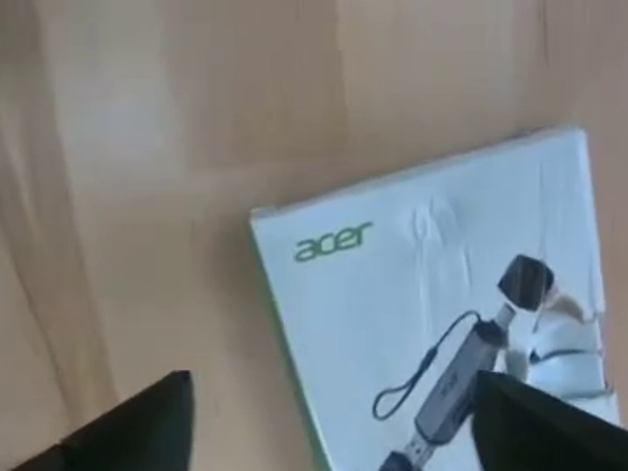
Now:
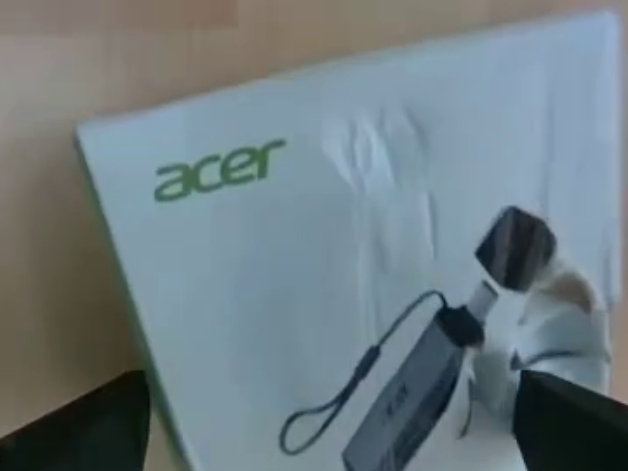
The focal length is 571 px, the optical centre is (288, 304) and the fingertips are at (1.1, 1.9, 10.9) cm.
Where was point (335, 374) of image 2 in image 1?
[407, 365]
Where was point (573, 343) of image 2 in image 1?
[574, 344]
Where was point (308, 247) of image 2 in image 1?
[388, 286]
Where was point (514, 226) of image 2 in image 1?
[522, 267]
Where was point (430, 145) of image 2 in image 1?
[464, 219]
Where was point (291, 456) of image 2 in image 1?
[380, 421]
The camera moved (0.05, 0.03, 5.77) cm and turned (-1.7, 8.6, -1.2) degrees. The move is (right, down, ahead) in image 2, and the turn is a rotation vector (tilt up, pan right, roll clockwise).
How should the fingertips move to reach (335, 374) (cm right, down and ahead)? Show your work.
Same point in image 1: (407, 365)
Lens distortion: small
Corrected for the turn = (407, 365) rotated by (1.7, -8.6, 1.2) degrees = (318, 348)
Shift in y = 348 - 374 = -26 px
Pixels from centre = 348 - 304 = 44 px
Depth = (focal length * move down - pixels from centre * move ahead) / shift = (571 * 0.03 - 44 * 5.77) / (-26) = (17.13 - 253.88) / (-26) = -236.75 / (-26) = 9.1 cm
Right of the camera = (x - centre x) * depth / focal length = (335 - 288) * 9.1 / 571 = 0.7 cm
Down from the camera = (y - centre y) * depth / focal length = (374 - 304) * 9.1 / 571 = 1.1 cm
Offset = (right, down, depth) - fingertips = (0.7, 1.1, 9.1) - (1.1, 1.9, 10.9) = (-0.4, -0.8, -1.8) cm
Between the fingers? maybe
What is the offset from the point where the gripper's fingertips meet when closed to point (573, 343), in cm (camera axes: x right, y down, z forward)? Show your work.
Same point in image 1: (574, 344)
Lens distortion: small
Corrected for the turn = (574, 344) rotated by (1.7, -8.6, 1.2) degrees = (473, 330)
Shift in x = 473 - 573 = -100 px
Pixels from centre = 473 - 288 = 185 px
Depth = (focal length * move right - pixels from centre * move ahead) / shift = (571 * 0.05 - 185 * 5.77) / (-100) = (28.55 - 1067.45) / (-100) = -1038.9 / (-100) = 10.4 cm
Right of the camera = (x - centre x) * depth / focal length = (573 - 288) * 10.4 / 571 = 5.2 cm
Down from the camera = (y - centre y) * depth / focal length = (343 - 304) * 10.4 / 571 = 0.7 cm
Offset = (right, down, depth) - fingertips = (5.2, 0.7, 10.4) - (1.1, 1.9, 10.9) = (4.1, -1.2, -0.5) cm
Between the fingers? maybe
